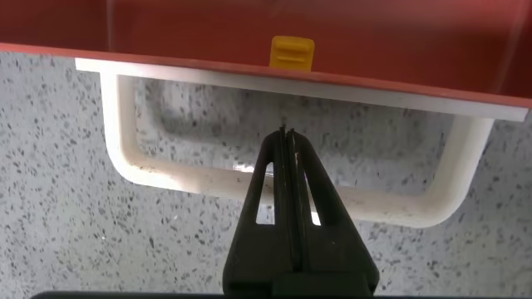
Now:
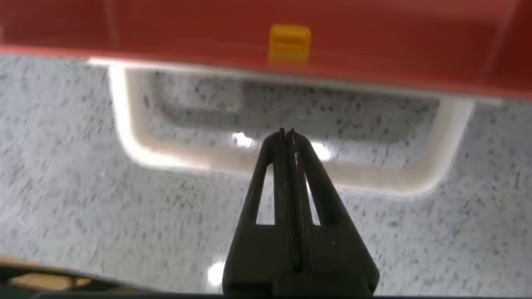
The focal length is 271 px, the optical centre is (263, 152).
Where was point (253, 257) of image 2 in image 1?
on the gripper
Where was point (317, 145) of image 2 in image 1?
hidden
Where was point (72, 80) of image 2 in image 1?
[87, 221]
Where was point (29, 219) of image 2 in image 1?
out of view
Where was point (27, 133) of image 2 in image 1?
[42, 260]
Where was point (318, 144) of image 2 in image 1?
hidden
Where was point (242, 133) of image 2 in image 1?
hidden
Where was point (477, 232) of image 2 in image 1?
out of view
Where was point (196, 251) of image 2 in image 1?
out of view
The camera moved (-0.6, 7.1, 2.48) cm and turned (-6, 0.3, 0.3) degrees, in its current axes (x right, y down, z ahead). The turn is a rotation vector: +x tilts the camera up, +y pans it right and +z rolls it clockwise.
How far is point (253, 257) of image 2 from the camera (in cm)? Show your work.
Match in image 1: it moves with the camera, so can't triangulate
Estimated depth ≈ 7.2 cm
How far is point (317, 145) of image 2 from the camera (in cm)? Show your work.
Match in image 1: hidden, so can't triangulate
Estimated depth ≈ 15.7 cm
